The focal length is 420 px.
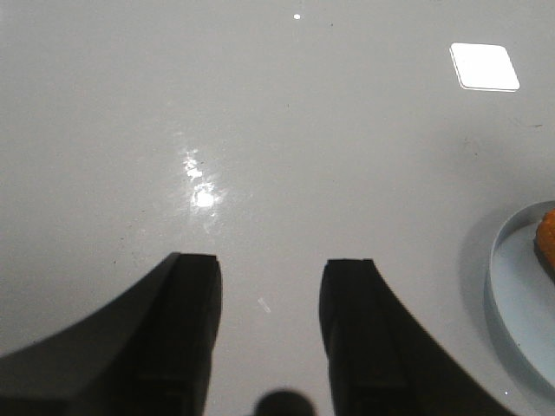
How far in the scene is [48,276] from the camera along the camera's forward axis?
337 millimetres

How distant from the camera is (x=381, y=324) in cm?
8.7

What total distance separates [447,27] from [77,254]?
50.3 centimetres

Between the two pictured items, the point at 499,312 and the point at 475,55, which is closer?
the point at 499,312

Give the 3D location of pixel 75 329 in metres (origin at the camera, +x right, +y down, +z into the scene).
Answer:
(-0.036, 0.025, 0.077)

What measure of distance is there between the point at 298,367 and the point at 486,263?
0.628 ft

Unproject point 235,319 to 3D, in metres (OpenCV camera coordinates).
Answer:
(-0.033, 0.101, 0.331)

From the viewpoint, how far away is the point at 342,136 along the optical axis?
1.441 feet

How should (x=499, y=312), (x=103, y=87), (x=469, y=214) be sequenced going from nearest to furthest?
(x=499, y=312) → (x=469, y=214) → (x=103, y=87)

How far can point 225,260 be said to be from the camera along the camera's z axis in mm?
356

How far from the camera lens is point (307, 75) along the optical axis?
48.1 centimetres

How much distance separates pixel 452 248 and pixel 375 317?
1.064 feet

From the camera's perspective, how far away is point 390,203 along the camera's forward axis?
0.40m

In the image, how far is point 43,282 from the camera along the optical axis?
33.4 cm

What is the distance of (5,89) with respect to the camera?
431 millimetres

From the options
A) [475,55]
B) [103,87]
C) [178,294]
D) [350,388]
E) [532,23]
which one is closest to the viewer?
[350,388]

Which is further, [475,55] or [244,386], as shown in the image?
[475,55]

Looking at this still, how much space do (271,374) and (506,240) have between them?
0.800 ft

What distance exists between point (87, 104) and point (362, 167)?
28.4cm

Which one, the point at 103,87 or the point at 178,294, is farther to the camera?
the point at 103,87

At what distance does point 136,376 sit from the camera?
7.4 cm

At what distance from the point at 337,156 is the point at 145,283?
0.34 metres

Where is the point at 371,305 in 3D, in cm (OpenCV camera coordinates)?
(2.0, 2.5, 9.3)
